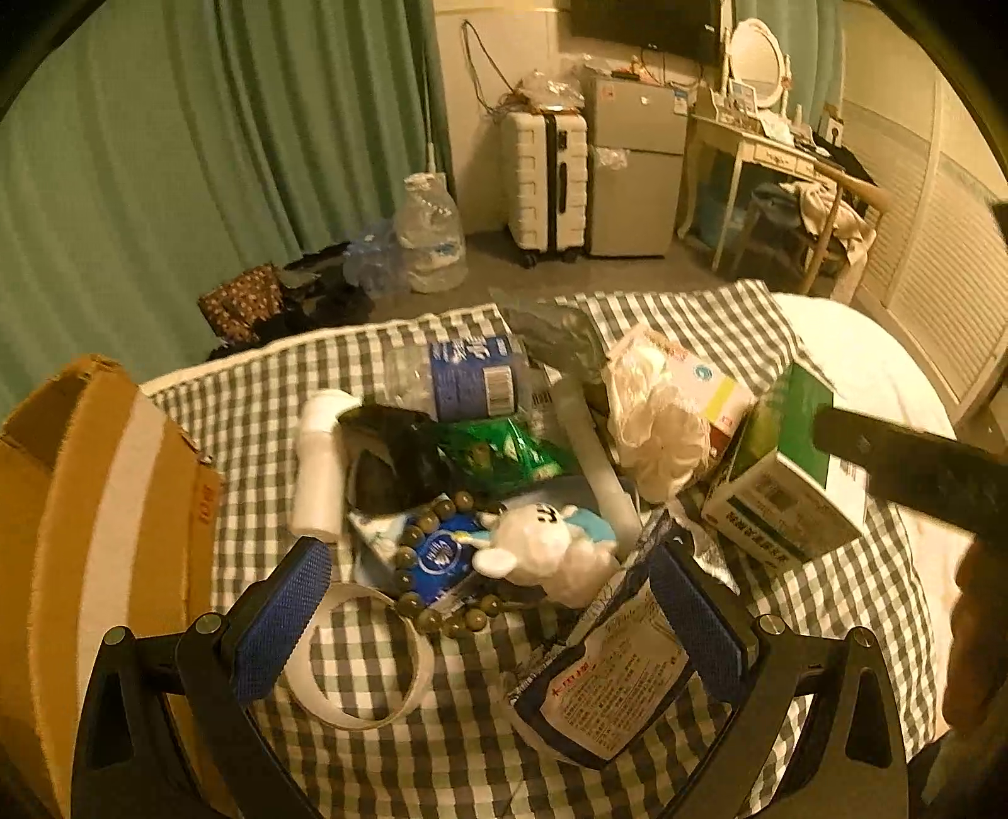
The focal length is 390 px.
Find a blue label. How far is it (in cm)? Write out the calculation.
Pixel: (470, 371)
Endpoints: (433, 383), (515, 374)
Size in the image = √((515 − 433)² + (383 − 374)²) = 82 px
Actual size ≈ 4.7 cm
Distance from the camera = focal length × actual size / size in the image = 390 × 4.7 / 82 = 22.4 cm
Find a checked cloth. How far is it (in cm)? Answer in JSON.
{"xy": [457, 757], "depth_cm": 14.5}
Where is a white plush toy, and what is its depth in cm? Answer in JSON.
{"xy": [537, 544], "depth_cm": 16.1}
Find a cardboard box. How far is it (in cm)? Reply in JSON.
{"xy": [789, 501], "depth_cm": 14.9}
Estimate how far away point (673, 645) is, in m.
0.137
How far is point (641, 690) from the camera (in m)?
0.133
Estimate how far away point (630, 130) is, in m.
1.008
